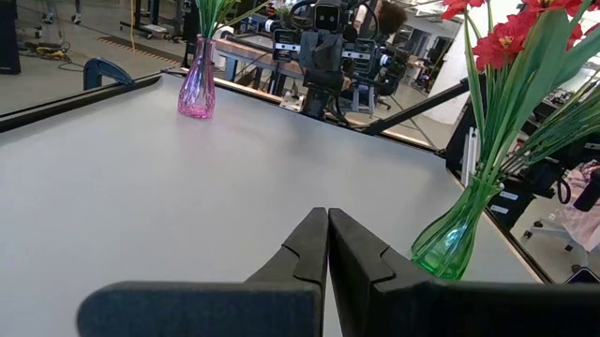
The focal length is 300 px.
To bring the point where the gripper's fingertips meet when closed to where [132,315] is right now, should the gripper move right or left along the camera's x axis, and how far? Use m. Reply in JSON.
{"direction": "left", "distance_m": 0.030}

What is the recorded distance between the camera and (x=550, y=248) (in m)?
2.631

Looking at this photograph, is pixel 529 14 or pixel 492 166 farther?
pixel 492 166

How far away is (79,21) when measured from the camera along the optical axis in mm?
4995

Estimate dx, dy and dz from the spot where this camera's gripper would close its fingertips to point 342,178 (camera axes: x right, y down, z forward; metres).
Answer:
(0.059, -0.007, 0.411)

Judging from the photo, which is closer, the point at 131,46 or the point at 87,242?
the point at 87,242

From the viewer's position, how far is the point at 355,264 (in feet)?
0.228

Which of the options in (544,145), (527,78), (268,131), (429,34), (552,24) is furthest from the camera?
(429,34)

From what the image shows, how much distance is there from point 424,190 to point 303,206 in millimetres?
277

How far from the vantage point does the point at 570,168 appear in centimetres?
74.7

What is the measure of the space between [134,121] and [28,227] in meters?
0.267

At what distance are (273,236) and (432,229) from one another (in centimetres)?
18.9

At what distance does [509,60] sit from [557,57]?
0.105 ft

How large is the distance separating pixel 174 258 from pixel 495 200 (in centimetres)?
79.8

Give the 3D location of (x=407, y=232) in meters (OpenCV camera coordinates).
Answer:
(0.149, 0.087, 0.429)

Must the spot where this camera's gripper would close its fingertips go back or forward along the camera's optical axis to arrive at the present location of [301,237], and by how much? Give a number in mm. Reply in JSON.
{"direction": "back", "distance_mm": 30}

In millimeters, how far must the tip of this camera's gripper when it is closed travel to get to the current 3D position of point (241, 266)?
210

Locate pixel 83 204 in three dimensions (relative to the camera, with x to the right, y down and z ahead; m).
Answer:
(-0.222, 0.034, 0.306)

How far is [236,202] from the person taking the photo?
382 mm

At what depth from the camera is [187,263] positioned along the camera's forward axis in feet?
0.914

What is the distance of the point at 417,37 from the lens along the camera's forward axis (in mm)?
4728

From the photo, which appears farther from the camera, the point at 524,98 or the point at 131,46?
the point at 131,46

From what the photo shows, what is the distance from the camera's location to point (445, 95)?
696 mm

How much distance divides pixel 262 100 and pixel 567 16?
25.23 inches

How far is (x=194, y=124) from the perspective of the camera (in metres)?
0.550

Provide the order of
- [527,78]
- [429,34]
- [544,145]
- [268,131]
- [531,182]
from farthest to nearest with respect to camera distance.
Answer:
[429,34] → [531,182] → [268,131] → [544,145] → [527,78]

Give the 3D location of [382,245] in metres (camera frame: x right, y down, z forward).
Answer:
(0.020, 0.019, 0.075)
